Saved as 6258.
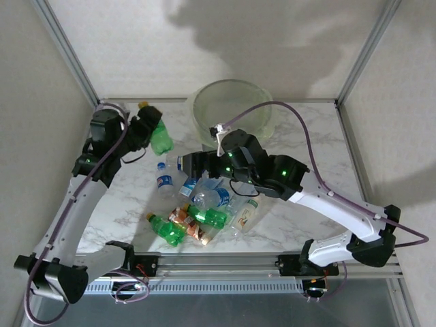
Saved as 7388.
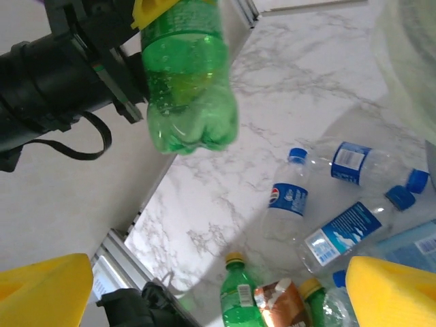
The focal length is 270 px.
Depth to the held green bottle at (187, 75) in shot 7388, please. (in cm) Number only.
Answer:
16.4
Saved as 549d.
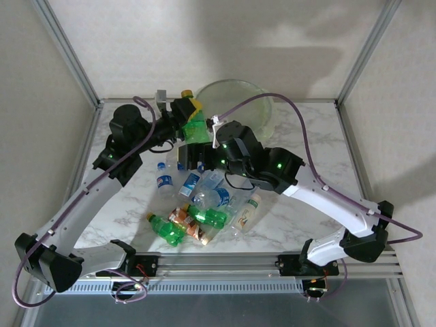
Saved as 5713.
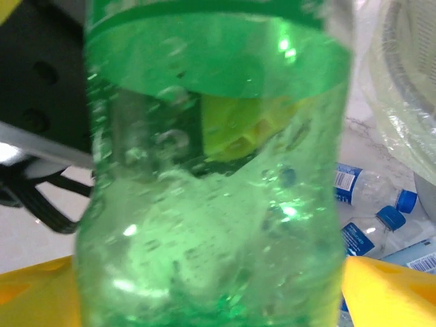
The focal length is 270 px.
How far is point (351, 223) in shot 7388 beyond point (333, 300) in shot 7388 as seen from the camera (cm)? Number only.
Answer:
6.2
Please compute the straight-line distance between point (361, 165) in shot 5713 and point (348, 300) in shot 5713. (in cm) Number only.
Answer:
40.0
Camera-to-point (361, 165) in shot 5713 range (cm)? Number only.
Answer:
43.7
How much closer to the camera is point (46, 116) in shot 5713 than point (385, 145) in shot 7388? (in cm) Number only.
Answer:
34.5
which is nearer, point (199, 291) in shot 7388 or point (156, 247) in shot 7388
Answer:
point (199, 291) in shot 7388
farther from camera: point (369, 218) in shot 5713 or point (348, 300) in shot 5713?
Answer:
point (369, 218) in shot 5713
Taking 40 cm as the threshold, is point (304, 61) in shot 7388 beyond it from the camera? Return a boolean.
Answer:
True
